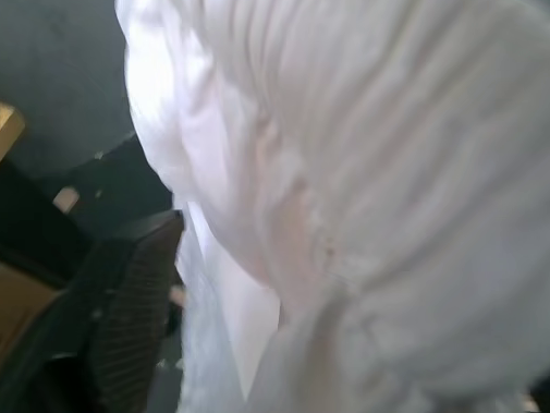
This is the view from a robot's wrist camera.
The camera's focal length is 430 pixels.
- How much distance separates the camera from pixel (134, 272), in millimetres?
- 75 mm
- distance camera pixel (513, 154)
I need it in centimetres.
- 7.2 cm
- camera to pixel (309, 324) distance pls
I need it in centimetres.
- 7.2 cm
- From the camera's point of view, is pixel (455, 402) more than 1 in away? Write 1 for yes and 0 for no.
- 1
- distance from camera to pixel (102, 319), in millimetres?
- 64 mm
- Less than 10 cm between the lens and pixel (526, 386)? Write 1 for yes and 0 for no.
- 1
